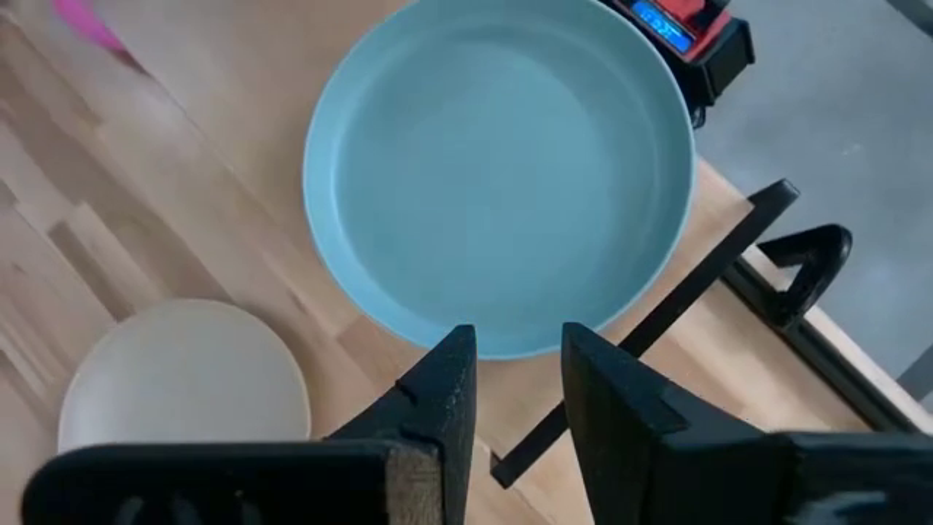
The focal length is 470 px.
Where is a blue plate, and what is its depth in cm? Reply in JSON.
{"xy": [500, 145], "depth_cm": 25.3}
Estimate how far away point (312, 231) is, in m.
0.23
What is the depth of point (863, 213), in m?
1.25
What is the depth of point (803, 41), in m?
1.32
